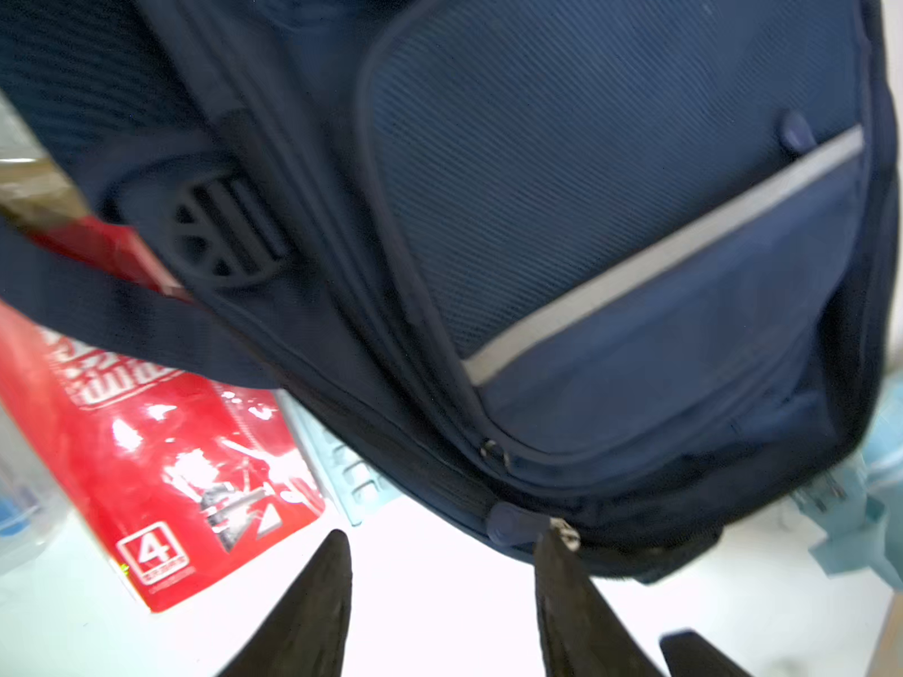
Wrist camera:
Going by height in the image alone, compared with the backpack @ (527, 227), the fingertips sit lower.
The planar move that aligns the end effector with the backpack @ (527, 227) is 2.9 centimetres right and 6.0 centimetres up.
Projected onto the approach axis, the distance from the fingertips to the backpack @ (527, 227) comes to 7.5 centimetres.
